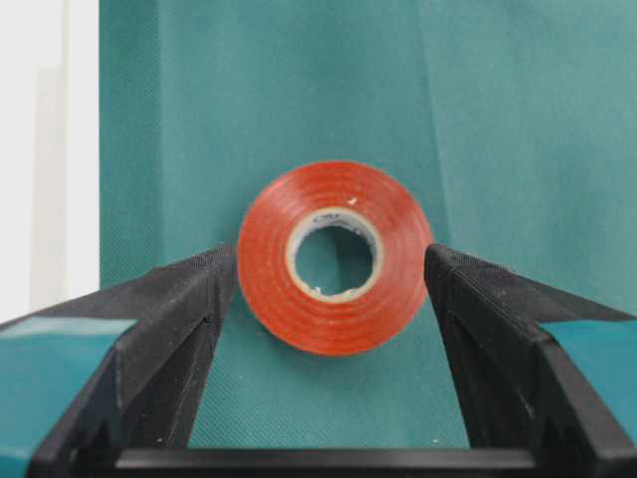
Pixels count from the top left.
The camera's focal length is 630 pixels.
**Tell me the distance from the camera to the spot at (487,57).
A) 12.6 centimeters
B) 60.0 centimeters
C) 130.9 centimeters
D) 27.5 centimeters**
D

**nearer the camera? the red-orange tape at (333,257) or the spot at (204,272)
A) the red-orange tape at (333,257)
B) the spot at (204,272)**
B

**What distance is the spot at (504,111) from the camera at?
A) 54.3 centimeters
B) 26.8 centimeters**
B

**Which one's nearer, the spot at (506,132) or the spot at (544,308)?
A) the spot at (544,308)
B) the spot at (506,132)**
A

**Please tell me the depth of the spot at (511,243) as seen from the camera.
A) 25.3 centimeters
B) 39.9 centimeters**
A

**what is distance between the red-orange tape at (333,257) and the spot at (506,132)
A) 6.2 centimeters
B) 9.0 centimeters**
B

